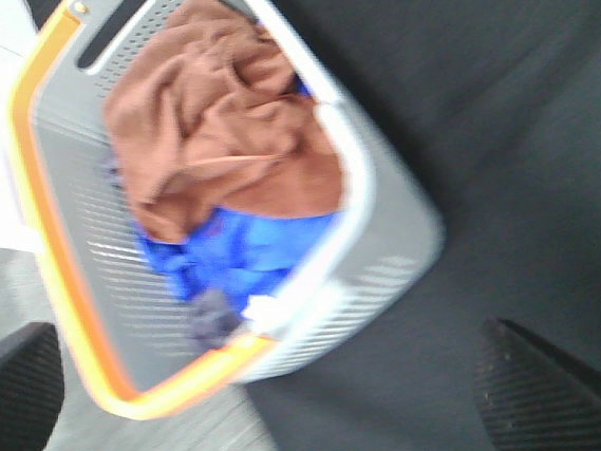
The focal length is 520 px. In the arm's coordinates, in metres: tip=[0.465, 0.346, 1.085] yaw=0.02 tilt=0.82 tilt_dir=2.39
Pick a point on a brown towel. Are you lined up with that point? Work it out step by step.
Brown towel: at (219, 128)
Spot straight below the gripper: (539, 329)
Gap right in the image ≈ -0.249 m
Gap up in the image ≈ 0.184 m
Image right, in the arm's axes = (cos(yaw), sin(yaw)) = (cos(0.02), sin(0.02)) = (1.000, 0.020)
Image up, in the arm's axes = (-sin(yaw), cos(yaw)) = (-0.020, 1.000)
Move = gap right * image right + gap up * image up = -0.249 * (1.000, 0.020) + 0.184 * (-0.020, 1.000) = (-0.253, 0.179) m
Goal = tip + move = (0.465, 0.346) + (-0.253, 0.179) = (0.212, 0.525) m
Distance to move = sqrt((-0.253)^2 + 0.179^2) = 0.310 m
Lined up (within 0.02 m)? 0.310 >= 0.02, so no
